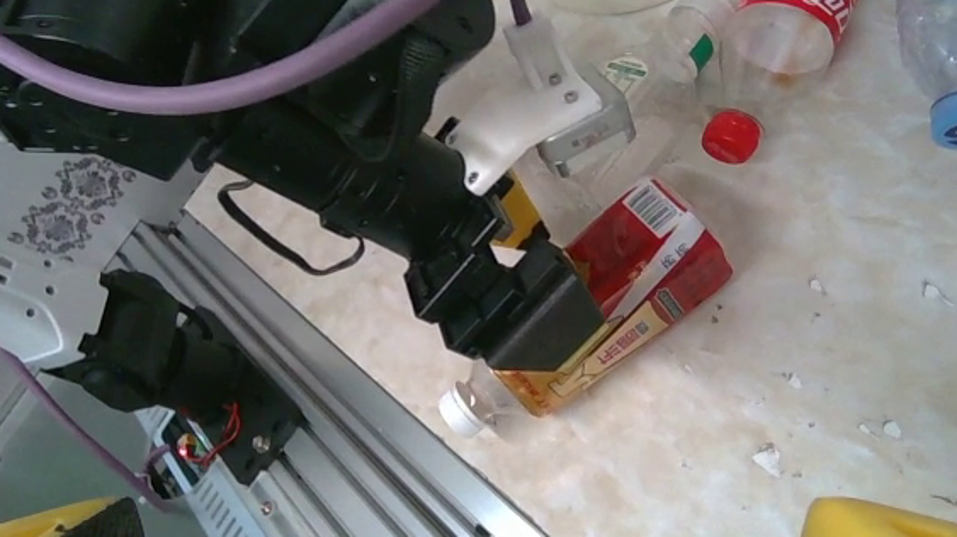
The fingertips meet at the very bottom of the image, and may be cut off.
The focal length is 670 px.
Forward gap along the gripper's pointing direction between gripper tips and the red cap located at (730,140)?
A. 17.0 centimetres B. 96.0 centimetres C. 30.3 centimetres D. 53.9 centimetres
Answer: C
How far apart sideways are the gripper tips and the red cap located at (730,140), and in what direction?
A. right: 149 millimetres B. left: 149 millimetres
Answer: A
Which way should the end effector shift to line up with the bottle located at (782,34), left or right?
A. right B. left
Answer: A
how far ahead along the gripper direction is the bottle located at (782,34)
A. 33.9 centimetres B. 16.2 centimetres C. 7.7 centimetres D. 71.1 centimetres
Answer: A
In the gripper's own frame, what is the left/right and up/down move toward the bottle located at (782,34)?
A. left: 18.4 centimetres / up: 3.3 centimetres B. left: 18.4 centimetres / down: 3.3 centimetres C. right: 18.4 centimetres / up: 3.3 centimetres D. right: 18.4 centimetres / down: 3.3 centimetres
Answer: C
